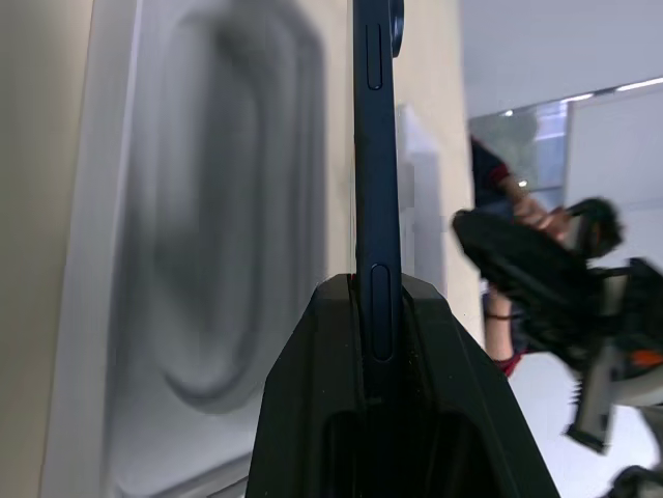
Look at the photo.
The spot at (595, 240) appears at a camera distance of 21.1 centimeters.
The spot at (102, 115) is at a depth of 10.9 centimeters.
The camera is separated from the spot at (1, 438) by 8.4 centimeters.
